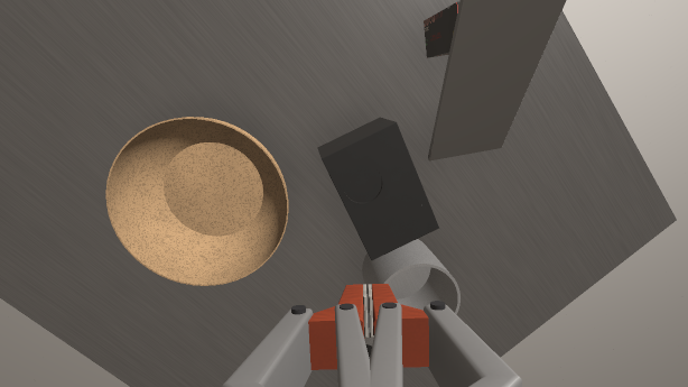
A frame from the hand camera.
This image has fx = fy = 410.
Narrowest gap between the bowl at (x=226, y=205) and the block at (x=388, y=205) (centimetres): 4
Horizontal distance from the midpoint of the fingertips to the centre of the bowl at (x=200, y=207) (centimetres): 12
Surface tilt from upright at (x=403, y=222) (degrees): 90
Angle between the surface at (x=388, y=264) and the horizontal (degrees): 90
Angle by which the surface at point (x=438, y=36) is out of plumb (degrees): 0
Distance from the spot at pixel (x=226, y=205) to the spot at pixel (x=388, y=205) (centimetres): 18
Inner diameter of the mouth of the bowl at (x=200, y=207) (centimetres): 15
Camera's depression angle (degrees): 75
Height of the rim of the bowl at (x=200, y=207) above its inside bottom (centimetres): 7
